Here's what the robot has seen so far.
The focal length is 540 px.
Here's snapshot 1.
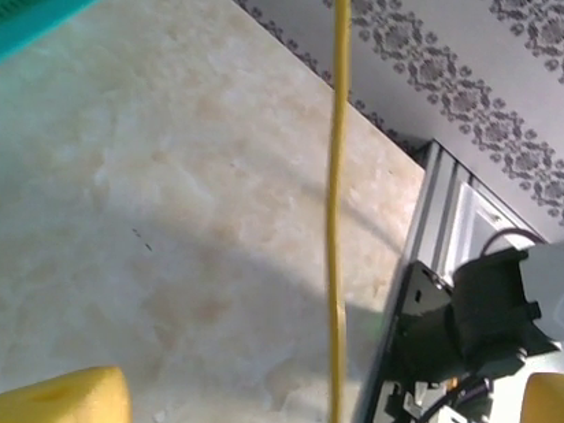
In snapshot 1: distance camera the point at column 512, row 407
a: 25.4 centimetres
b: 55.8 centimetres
b: 55.8 centimetres
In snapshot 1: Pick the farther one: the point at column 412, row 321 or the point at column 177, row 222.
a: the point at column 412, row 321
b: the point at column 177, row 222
a: the point at column 412, row 321
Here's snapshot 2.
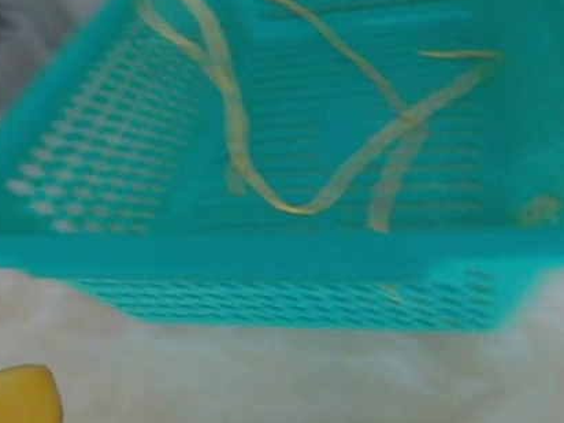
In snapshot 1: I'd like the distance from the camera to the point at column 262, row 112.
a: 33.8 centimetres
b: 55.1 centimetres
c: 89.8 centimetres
b: 55.1 centimetres
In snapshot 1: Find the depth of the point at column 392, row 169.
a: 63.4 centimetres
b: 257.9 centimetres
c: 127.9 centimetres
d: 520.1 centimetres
a: 63.4 centimetres
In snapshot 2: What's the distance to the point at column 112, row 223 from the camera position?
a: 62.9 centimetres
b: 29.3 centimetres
b: 29.3 centimetres
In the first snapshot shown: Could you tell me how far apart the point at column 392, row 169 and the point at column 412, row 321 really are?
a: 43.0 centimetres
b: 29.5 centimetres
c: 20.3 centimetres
c: 20.3 centimetres
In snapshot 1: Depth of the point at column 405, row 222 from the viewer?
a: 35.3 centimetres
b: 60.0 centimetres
b: 60.0 centimetres
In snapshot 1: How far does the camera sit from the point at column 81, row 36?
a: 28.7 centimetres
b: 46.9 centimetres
b: 46.9 centimetres
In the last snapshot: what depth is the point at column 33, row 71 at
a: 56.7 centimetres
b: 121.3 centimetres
a: 56.7 centimetres
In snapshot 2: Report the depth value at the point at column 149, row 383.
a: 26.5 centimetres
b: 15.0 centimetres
a: 26.5 centimetres
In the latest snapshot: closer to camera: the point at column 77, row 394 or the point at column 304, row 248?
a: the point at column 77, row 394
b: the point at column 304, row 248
b: the point at column 304, row 248
